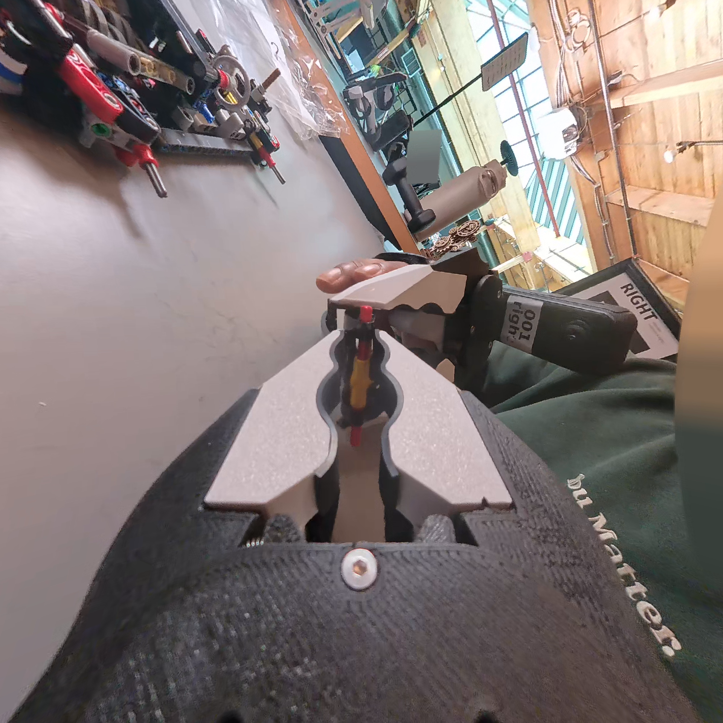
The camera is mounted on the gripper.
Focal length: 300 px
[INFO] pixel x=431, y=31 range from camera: 452.6 cm
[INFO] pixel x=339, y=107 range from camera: 52.3 cm
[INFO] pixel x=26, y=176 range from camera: 10.8 cm
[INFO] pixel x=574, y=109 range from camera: 361.2 cm
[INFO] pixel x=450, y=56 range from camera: 452.7 cm
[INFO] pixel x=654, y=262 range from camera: 423.3 cm
